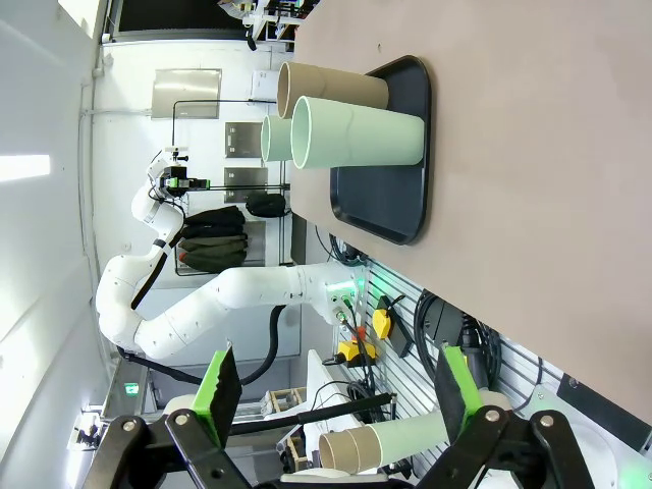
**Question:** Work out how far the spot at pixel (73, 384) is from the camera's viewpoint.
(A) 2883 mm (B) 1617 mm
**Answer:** A

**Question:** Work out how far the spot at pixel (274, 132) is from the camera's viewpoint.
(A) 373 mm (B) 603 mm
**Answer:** B

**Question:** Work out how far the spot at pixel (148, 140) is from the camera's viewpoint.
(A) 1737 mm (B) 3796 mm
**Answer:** B

